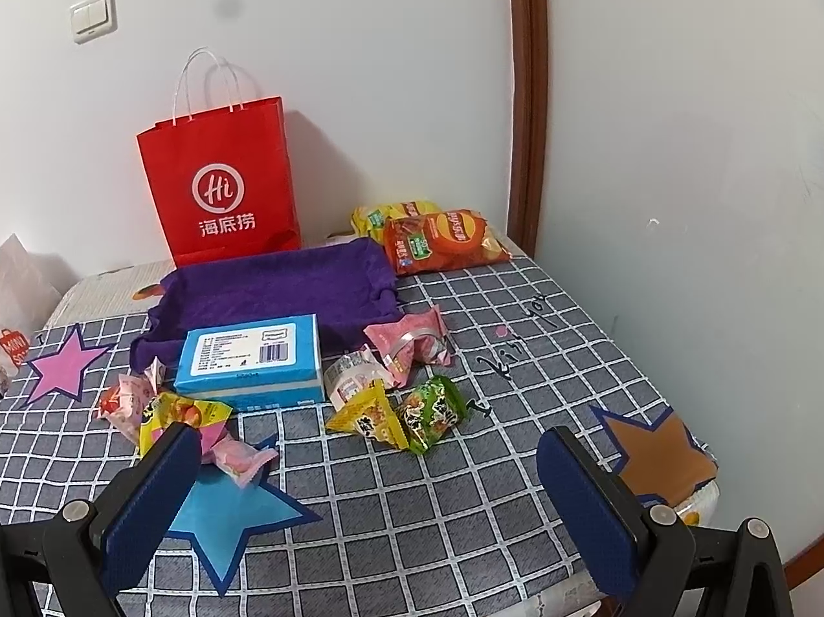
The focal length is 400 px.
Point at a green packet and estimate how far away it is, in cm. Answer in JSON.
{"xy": [435, 405], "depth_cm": 35.7}
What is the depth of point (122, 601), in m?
0.226
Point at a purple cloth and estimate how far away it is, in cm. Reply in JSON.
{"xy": [342, 283], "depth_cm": 60.1}
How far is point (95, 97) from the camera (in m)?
0.516
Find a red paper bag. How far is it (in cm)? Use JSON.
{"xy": [216, 166], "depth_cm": 55.0}
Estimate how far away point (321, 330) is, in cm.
47.3
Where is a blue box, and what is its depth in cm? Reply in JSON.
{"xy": [263, 365], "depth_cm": 39.0}
